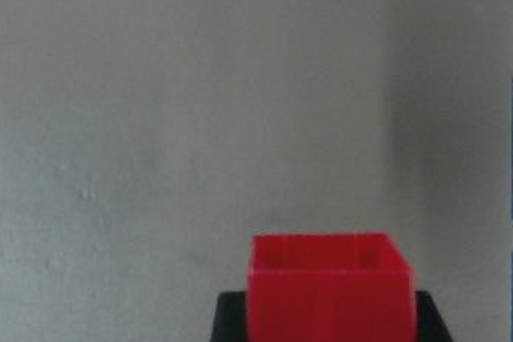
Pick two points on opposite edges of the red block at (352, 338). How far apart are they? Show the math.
Real size ≈ 3.2 cm
Endpoints: (248, 338), (415, 338)
Size in pixels = 415 - 248 = 167 px
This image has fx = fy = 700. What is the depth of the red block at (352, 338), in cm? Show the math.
Distance from the camera = focal length * real size / size in pixels = 700 * 3.2 / 167 = 13.4 cm
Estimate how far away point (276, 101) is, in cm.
22.7
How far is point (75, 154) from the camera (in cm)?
22.8
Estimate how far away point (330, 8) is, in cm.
22.6
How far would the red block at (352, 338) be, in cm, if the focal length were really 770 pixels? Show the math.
Distance from the camera = focal length * real size / size in pixels = 770 * 3.2 / 167 = 14.8 cm
